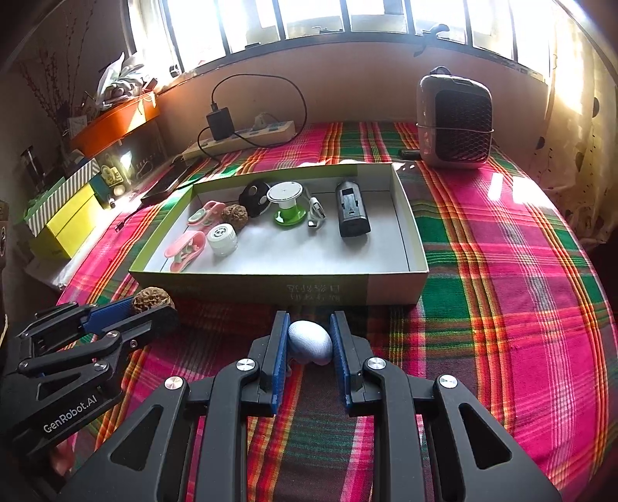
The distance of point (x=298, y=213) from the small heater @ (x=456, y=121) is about 22.9 centimetres.
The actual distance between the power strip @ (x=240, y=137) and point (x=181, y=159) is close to 19.1 centimetres.
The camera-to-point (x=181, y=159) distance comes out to 49.0 centimetres.
